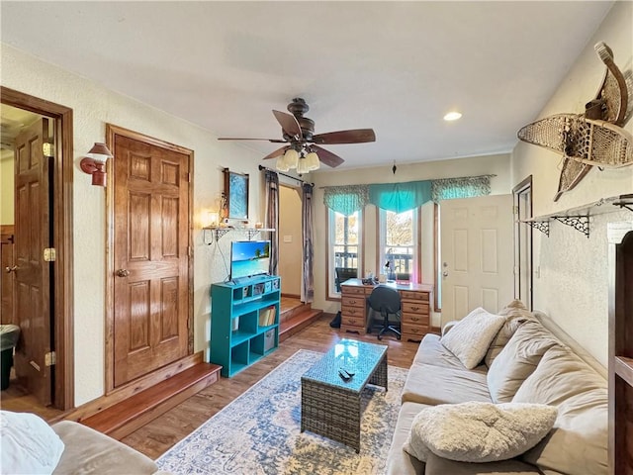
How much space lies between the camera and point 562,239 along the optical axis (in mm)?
2250

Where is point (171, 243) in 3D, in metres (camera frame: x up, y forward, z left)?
(-0.06, 2.90, 1.41)

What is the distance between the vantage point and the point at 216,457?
1.93 m

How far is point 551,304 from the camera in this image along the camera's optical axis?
2523 millimetres

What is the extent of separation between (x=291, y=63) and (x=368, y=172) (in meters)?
3.26

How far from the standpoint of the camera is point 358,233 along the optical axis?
5125mm

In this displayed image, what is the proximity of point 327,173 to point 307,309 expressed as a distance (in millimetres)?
2413

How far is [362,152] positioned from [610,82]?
9.24 ft

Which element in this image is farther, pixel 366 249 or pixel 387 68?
pixel 366 249

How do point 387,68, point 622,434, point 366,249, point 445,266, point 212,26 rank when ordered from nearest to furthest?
point 622,434 → point 212,26 → point 387,68 → point 445,266 → point 366,249

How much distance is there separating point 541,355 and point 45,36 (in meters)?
3.42

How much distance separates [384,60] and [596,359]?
85.6 inches

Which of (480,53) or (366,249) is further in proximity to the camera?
(366,249)

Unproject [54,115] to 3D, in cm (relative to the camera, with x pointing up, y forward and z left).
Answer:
(86, 209, 183)

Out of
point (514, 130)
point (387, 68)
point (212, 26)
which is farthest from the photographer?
point (514, 130)

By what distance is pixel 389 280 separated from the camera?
4.84 meters

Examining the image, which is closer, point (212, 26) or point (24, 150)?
point (212, 26)

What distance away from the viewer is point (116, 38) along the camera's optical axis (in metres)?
1.71

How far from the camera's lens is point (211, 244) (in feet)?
11.0

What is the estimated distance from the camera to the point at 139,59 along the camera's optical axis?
1.94 meters

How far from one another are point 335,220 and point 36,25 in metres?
4.22

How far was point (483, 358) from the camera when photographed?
229cm

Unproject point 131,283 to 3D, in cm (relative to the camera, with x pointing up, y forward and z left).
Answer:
(-39, 254, 158)
